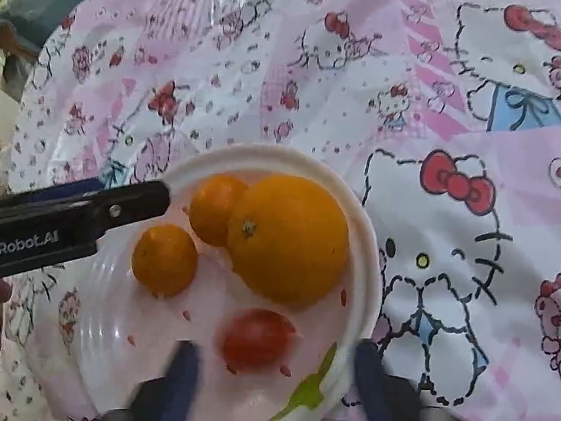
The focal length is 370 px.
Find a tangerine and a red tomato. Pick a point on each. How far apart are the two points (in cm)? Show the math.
Tangerine: pixel (164, 254), depth ≈ 21.7 cm
Red tomato: pixel (258, 336), depth ≈ 18.6 cm
Gap in the image plane ≈ 7.4 cm
Depth gap = 21.7 - 18.6 = 3.1 cm
Total distance = √(gap in the image plane² + depth gap²) = √(7.4² + 3.1²) = 8.0 cm
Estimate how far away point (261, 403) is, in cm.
18.2
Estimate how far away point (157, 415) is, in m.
0.079
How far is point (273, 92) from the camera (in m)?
0.244
